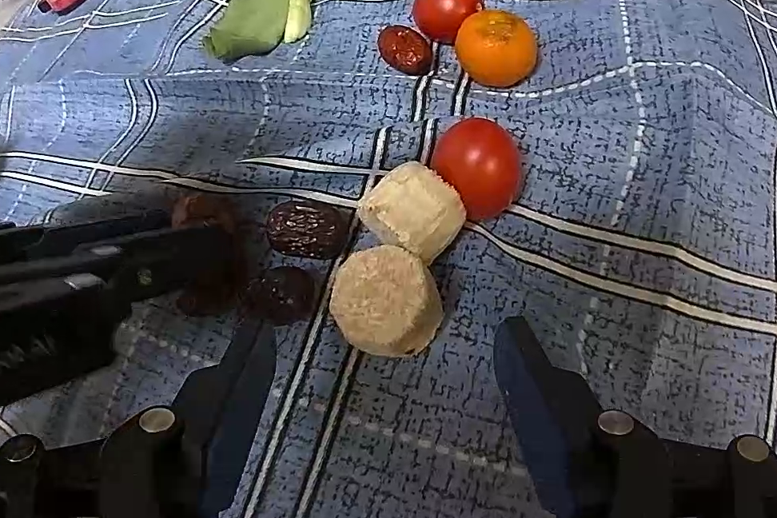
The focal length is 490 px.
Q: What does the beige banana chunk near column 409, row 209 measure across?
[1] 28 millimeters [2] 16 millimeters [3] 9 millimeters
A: 1
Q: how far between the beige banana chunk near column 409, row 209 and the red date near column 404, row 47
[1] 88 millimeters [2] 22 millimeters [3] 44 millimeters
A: 1
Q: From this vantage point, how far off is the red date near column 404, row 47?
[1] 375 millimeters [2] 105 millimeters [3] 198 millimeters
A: 3
